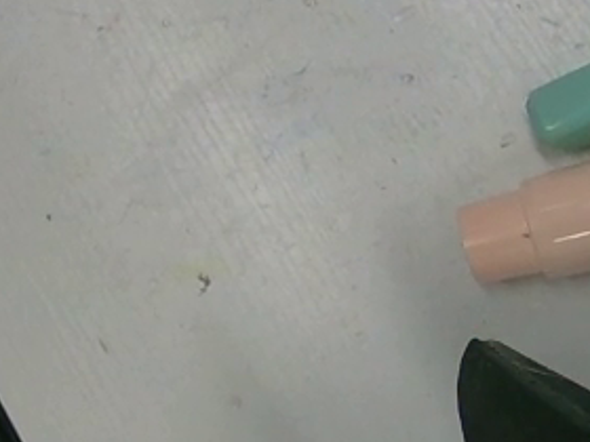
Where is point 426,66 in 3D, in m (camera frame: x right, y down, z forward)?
(0.043, -0.050, 0.278)

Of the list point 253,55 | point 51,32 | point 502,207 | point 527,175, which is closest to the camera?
point 502,207

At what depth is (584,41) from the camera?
0.26 metres

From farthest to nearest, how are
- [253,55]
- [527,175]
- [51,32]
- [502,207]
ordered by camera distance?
[51,32]
[253,55]
[527,175]
[502,207]

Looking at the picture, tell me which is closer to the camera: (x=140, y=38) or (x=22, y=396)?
(x=140, y=38)

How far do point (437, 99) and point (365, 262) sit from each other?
2.31 inches

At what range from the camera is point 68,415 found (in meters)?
0.32

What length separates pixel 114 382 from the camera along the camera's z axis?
12.41 inches

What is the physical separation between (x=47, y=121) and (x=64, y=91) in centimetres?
1.4

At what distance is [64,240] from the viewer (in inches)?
12.54

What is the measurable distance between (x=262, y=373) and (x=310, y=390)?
19 millimetres

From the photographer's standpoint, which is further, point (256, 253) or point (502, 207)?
point (256, 253)

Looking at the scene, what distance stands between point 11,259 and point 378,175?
15.1 cm

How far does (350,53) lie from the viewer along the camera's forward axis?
284 millimetres

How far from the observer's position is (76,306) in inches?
12.54

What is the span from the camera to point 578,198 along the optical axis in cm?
24.0

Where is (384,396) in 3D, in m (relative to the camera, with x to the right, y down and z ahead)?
(0.030, 0.061, 0.286)

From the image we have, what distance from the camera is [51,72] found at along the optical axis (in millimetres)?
316

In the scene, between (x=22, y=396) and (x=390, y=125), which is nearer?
(x=390, y=125)

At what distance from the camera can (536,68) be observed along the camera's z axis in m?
0.27

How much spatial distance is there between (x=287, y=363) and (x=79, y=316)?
3.38 inches

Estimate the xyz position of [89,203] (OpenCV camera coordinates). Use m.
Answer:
(-0.079, -0.007, 0.315)

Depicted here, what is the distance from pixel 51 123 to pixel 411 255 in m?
0.15
